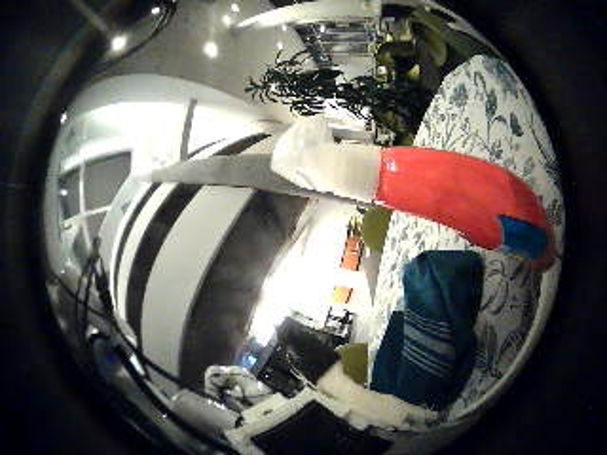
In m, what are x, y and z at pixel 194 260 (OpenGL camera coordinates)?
(-1.423, -0.479, -1.603)

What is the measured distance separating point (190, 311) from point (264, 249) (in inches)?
63.21

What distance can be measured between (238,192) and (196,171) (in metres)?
1.298

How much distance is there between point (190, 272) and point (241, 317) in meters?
1.451

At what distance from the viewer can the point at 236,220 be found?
1880mm

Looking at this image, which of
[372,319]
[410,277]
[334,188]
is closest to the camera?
[334,188]

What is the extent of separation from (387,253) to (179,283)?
7.511ft

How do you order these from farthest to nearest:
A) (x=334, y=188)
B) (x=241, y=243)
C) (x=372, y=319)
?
(x=241, y=243), (x=372, y=319), (x=334, y=188)

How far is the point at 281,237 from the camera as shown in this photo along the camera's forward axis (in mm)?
3090

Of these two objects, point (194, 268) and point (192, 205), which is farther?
point (192, 205)

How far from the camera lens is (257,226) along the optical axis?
7.563 feet

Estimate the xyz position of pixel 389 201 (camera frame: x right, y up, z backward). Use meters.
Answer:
(0.043, 0.011, -0.064)

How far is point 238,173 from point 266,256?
1.612 meters

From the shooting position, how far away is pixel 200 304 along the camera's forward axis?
147.0 centimetres

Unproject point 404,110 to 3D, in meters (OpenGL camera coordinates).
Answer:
(1.048, 1.160, -1.006)

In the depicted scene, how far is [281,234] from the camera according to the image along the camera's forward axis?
120.08 inches

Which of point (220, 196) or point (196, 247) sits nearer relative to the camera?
point (196, 247)

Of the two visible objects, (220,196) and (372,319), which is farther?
(220,196)

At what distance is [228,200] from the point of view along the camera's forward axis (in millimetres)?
2111

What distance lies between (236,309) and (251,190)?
6.756ft

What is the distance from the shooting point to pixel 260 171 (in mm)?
2045

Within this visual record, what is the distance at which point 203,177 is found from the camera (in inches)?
94.28

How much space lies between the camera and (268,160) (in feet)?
6.554
